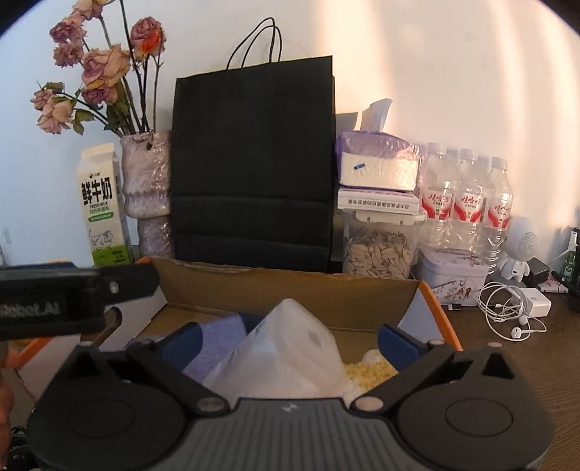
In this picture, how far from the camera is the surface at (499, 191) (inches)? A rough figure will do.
Depth: 14 inches.

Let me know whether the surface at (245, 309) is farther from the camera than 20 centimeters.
Yep.

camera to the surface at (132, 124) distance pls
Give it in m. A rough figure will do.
About 0.36 meters from the camera.

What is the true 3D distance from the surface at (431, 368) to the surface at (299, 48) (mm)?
About 505 millimeters.

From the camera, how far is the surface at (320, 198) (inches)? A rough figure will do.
Roughly 14 inches from the viewpoint.

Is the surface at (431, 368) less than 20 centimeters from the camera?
Yep.

